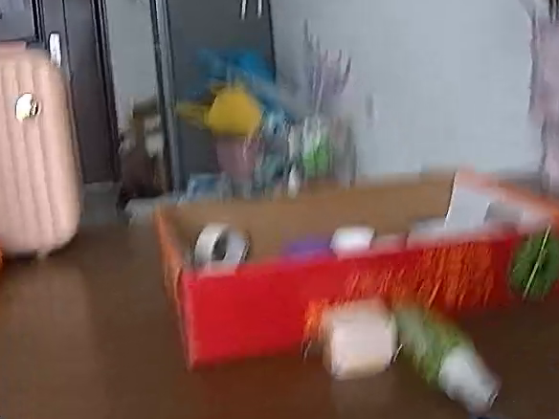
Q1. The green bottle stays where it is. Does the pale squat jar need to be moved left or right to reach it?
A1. Right

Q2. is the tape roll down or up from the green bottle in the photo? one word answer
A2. Up

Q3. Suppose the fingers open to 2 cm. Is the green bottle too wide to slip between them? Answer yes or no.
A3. Yes

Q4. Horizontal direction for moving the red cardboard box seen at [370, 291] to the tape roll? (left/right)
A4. Left

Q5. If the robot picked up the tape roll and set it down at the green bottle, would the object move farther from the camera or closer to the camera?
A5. Closer

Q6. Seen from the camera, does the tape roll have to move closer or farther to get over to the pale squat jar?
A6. Closer

